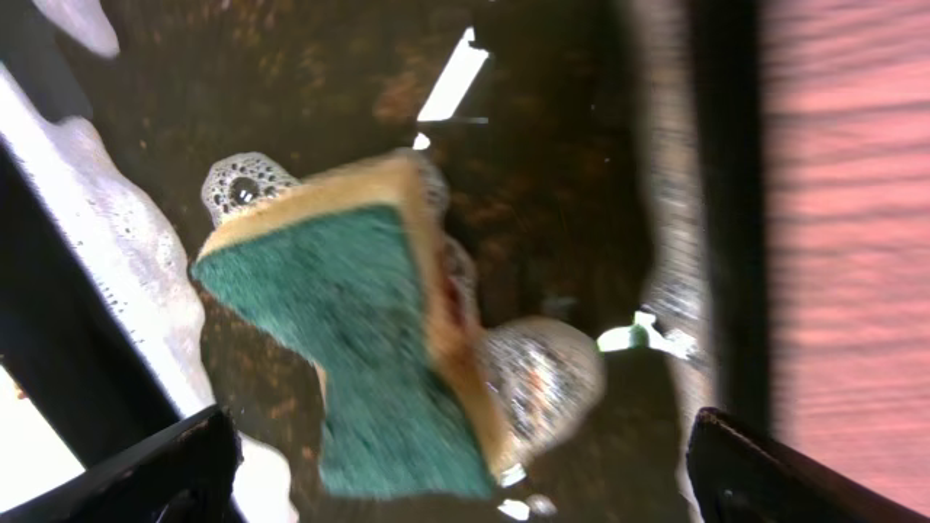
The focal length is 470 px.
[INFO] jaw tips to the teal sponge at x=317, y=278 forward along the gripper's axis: 0.028 m
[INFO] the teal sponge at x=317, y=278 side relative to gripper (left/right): left
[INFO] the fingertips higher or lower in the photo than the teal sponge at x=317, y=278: lower
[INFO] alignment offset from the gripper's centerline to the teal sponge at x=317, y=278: left 0.034 m; up 0.020 m
